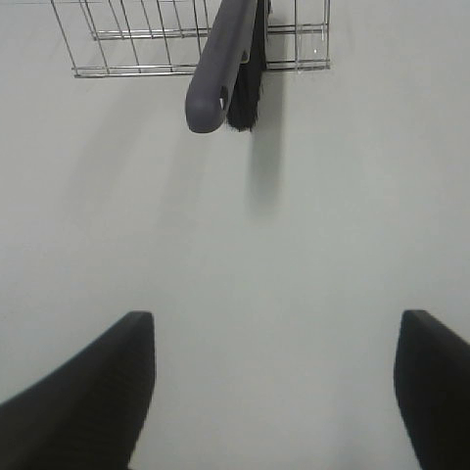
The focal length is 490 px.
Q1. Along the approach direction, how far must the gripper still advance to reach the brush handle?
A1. about 294 mm

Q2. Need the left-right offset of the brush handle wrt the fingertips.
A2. 29 mm left

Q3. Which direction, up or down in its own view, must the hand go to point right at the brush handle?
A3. up

